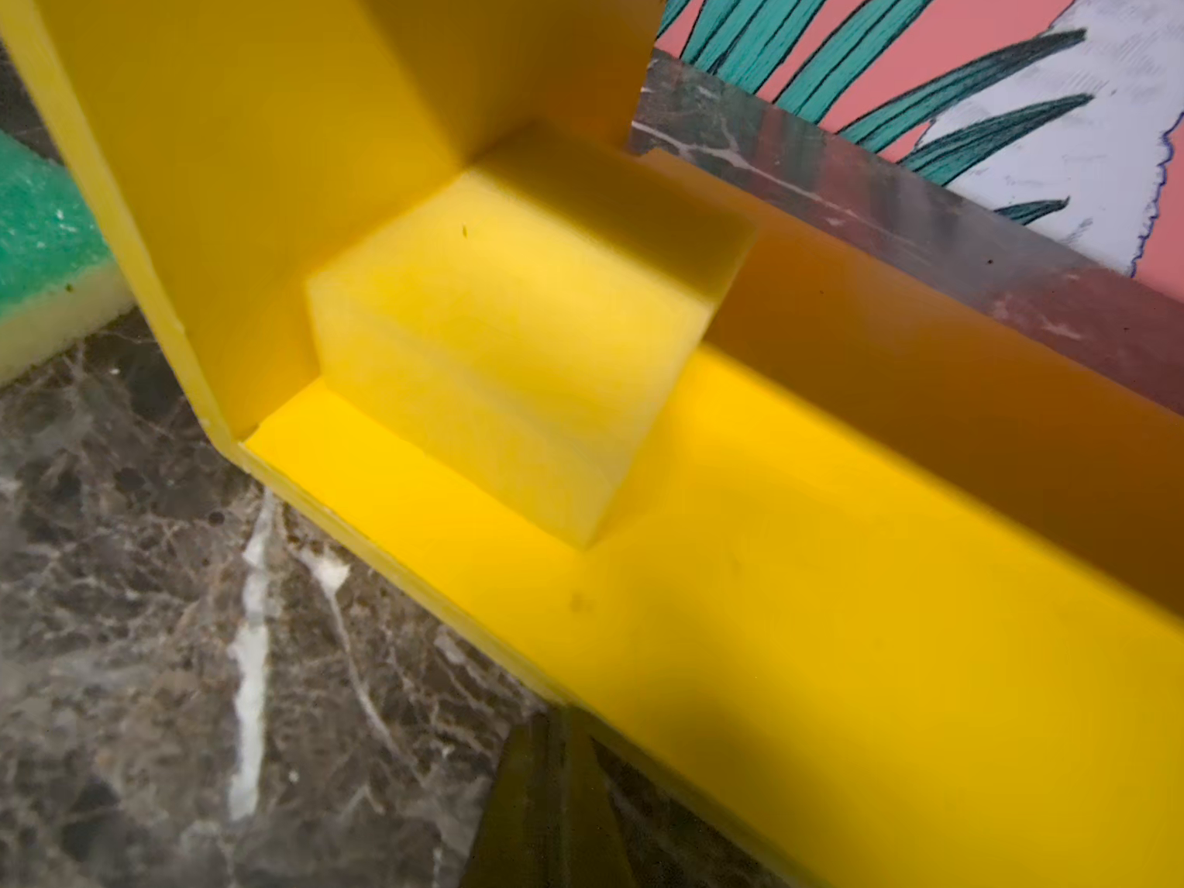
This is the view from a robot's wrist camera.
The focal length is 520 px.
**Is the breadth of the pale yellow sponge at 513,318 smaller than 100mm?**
Yes

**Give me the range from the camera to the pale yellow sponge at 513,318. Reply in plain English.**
Roughly 105mm from the viewpoint.

